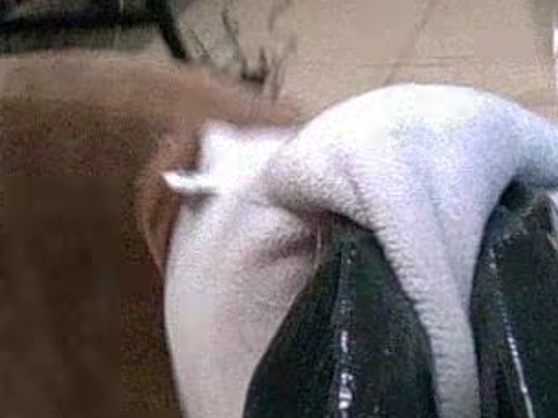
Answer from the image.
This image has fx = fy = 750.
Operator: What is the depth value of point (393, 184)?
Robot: ~0.078 m
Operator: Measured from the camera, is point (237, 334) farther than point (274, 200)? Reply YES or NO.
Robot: YES
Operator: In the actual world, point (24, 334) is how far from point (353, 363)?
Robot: ~0.469 m
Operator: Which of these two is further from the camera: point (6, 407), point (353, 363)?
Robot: point (6, 407)
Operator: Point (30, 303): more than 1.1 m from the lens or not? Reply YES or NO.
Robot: NO
